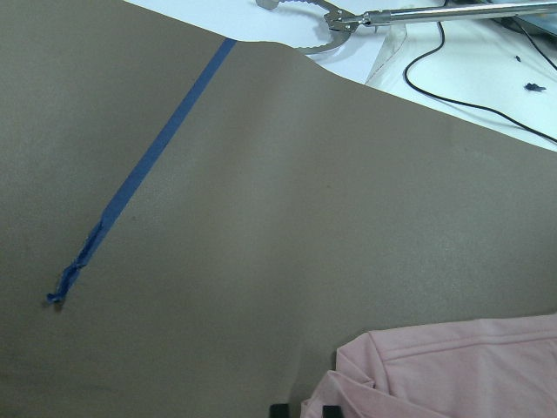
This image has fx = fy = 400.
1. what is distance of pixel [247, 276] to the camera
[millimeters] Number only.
242
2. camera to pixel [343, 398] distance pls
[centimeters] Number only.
20.9
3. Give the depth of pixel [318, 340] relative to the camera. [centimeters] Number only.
22.8
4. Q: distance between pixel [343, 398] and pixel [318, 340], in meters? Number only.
0.032
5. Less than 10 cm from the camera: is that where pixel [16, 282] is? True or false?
False
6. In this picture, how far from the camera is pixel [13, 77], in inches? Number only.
11.7
